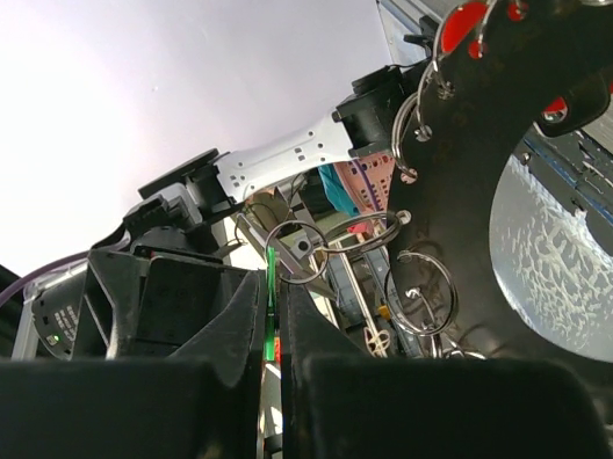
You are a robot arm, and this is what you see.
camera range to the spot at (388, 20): 75.1 cm
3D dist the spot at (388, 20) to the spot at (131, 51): 41.9 cm
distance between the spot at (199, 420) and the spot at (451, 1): 54.2 cm
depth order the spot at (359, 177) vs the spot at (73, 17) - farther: the spot at (359, 177)
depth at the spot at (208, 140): 85.3 cm
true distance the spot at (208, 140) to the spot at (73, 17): 29.9 cm
